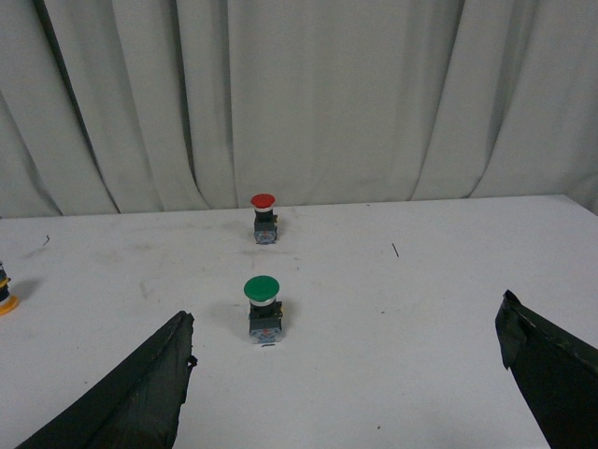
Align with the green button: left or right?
Relative to my fingers, the green button is on my left.
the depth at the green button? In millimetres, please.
In camera coordinates, the green button has a depth of 396 mm.
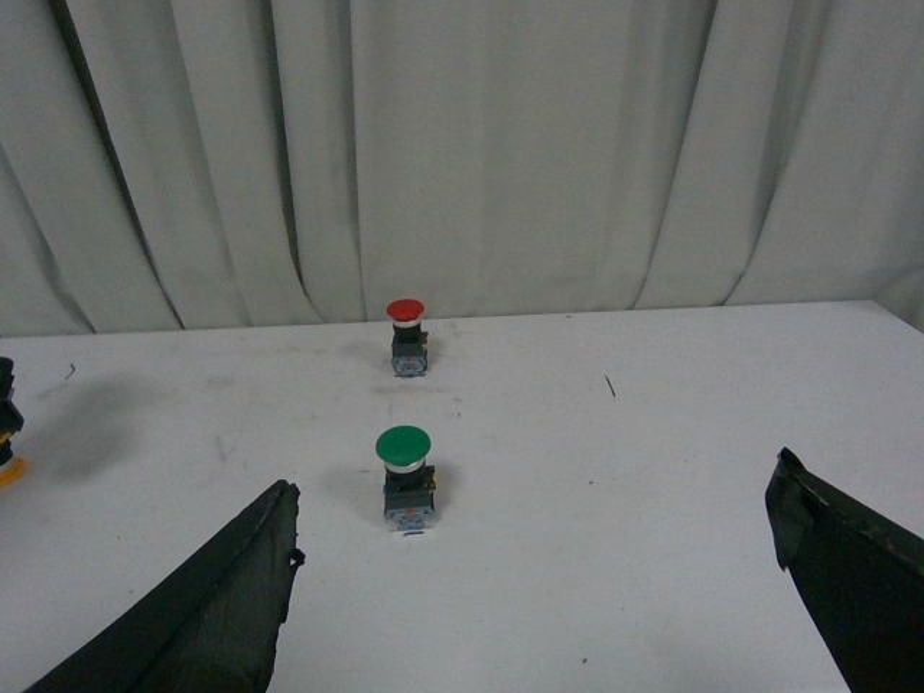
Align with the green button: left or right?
Relative to my fingers, the green button is on my left.
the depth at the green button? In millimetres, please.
In camera coordinates, the green button has a depth of 396 mm.
